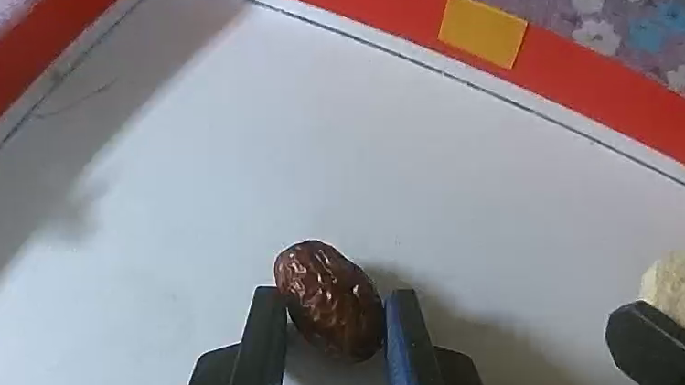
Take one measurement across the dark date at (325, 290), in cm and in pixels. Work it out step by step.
True span ≈ 3.0 cm
Edges: (297, 243), (366, 358)
Span in pixels = √((366 - 297)² + (358 - 243)²) = 134 px
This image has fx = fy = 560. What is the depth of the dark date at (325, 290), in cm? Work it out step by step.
Distance from the camera = focal length × true span / span in pixels = 560 × 3.0 / 134 = 12.5 cm
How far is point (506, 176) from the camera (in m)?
0.156
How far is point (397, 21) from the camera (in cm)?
17.0
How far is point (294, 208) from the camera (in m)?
0.149
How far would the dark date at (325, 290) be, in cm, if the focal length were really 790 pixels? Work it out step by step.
Distance from the camera = focal length × true span / span in pixels = 790 × 3.0 / 134 = 17.7 cm
